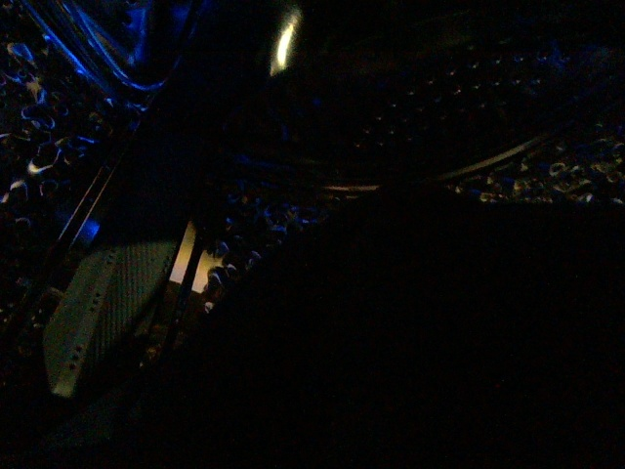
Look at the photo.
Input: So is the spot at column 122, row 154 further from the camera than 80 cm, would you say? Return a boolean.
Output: False
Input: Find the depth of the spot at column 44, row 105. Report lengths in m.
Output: 0.282 m
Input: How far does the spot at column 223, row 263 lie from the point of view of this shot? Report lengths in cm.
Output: 33.1 cm
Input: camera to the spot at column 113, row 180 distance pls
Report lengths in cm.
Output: 30.6 cm
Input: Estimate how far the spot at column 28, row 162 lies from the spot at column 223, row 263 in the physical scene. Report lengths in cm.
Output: 15.3 cm
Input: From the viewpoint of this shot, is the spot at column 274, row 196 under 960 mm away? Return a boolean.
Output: True
